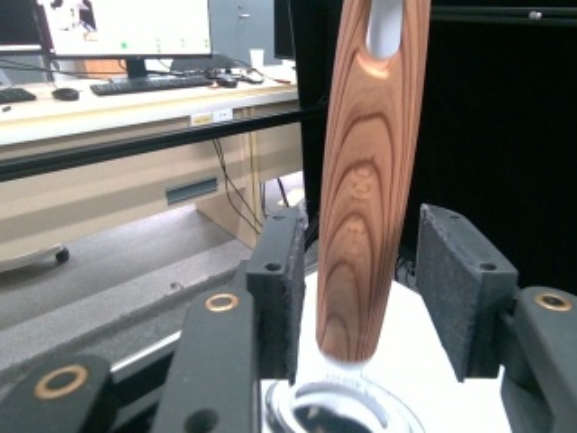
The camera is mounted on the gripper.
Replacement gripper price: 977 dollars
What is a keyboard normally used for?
typing on a computer
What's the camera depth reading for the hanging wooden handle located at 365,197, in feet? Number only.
0.3
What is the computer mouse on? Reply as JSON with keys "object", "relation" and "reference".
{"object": "computer mouse", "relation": "on", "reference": "desk"}
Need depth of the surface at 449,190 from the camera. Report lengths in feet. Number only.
3.9
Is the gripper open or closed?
open
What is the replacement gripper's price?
977 dollars
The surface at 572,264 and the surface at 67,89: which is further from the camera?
surface at 67,89
